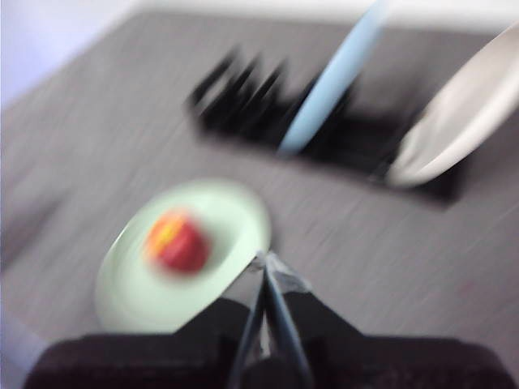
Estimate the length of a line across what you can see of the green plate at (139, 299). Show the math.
True size ≈ 24.9 cm
Edges: (103, 326), (247, 189)
Apparent size = √((247 − 103)² + (326 − 189)²) = 199 px
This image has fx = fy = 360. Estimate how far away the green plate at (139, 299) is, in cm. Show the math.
Depth = focal length × true size / apparent size = 360 × 24.9 / 199 = 45.0 cm
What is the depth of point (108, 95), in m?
0.766
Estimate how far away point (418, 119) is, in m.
0.527
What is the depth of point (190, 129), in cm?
64.6
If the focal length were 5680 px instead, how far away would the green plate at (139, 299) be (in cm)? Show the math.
Depth = focal length × true size / apparent size = 5680 × 24.9 / 199 = 710.7 cm
